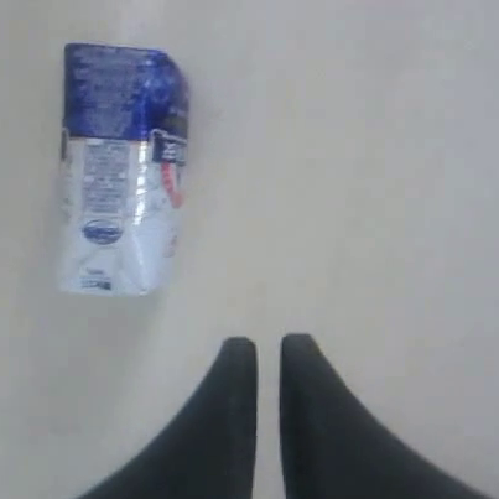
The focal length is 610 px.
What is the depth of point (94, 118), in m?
0.246
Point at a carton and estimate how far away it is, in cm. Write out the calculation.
Position in the image: (119, 167)
Opposite edges: (118, 294), (128, 47)
Size in the image = √((128 − 118)² + (294 − 47)²) = 247 px
Real size ≈ 9.9 cm
Depth = focal length × real size / size in the image = 610 × 9.9 / 247 = 24.4 cm
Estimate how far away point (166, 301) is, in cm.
30.9
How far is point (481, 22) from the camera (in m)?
0.285
